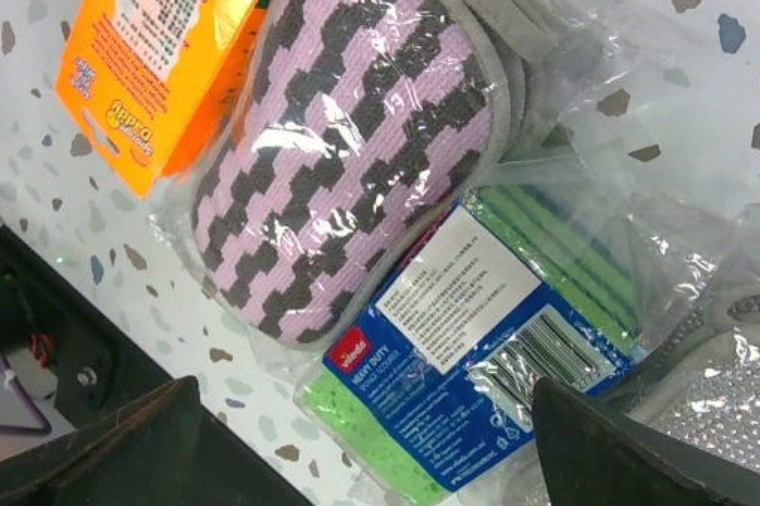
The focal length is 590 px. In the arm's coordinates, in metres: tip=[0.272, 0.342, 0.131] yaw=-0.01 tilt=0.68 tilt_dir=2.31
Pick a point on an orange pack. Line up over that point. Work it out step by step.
Orange pack: at (157, 52)
Spot straight below the gripper: (451, 315)
Error right in the image ~ -0.130 m
Error up in the image ~ 0.083 m
Image right, in the arm's axes = (cos(yaw), sin(yaw)) = (cos(-0.01), sin(-0.01)) = (1.000, -0.010)
Image up, in the arm's axes = (-sin(yaw), cos(yaw)) = (0.010, 1.000)
Move = error right * image right + error up * image up = -0.130 * (1.000, -0.010) + 0.083 * (0.010, 1.000) = (-0.129, 0.084) m
Target = tip + move = (0.272, 0.342) + (-0.129, 0.084) = (0.143, 0.426) m
Length of the move = sqrt((-0.129)**2 + 0.084**2) = 0.154 m
Lined up to begin with (within 0.02 m)? 0.154 >= 0.02, so no
